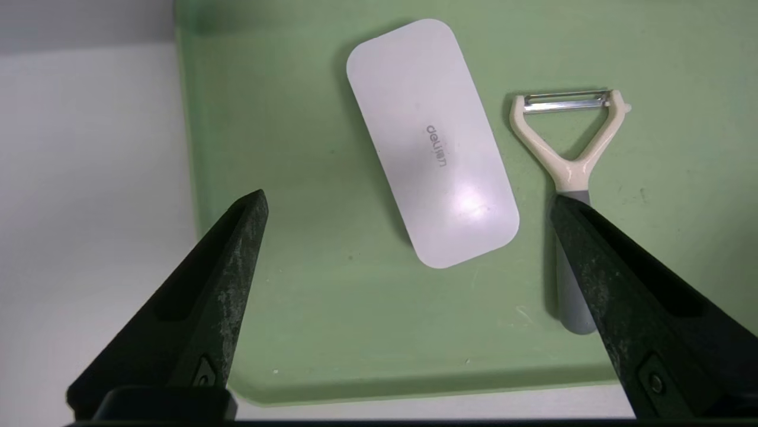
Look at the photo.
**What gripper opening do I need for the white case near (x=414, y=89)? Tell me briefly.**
Measured across, the white case near (x=414, y=89) comes to 6.1cm.

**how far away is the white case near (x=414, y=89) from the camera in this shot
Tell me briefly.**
The white case near (x=414, y=89) lies at roughly 20.3cm from the camera.

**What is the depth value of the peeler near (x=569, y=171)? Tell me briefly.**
Seen from the camera, the peeler near (x=569, y=171) lies at a depth of 22.0cm.

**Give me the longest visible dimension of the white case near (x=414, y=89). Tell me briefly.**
The longest side of the white case near (x=414, y=89) is approximately 13.1cm.

